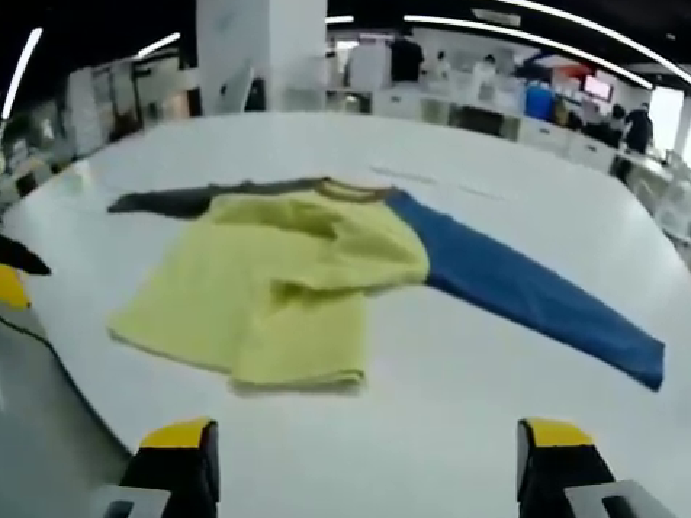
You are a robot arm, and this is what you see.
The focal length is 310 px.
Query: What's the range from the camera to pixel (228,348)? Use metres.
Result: 0.239 m
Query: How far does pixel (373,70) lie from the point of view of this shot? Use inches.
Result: 86.8 in
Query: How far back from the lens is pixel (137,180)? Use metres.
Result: 0.647 m
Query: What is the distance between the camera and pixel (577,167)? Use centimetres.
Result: 77.4 cm
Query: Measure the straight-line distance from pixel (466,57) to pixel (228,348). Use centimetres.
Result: 731.8 cm
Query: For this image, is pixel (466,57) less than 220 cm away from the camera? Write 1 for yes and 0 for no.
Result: 0
